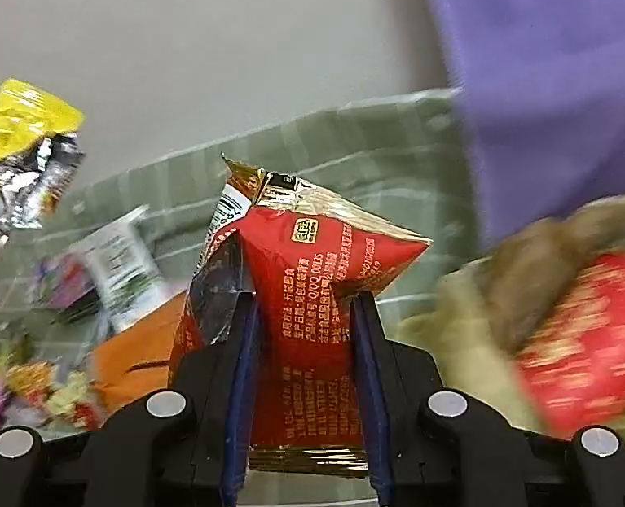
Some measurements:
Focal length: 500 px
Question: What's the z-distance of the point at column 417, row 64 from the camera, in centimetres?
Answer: 39 centimetres.

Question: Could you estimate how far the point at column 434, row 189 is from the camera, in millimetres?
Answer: 394 millimetres.

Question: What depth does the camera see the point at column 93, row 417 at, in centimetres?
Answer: 33 centimetres.

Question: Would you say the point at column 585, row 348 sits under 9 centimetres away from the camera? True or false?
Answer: False.

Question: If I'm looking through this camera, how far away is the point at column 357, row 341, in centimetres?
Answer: 11 centimetres.

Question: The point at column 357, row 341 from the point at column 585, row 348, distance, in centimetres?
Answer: 14 centimetres.

